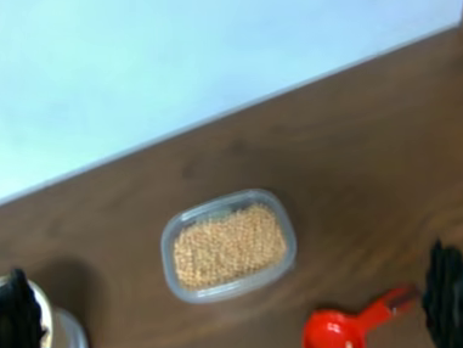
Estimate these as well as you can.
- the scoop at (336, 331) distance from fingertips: 16.3 inches
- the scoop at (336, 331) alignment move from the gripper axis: right: 5.3 inches and down: 11.8 inches
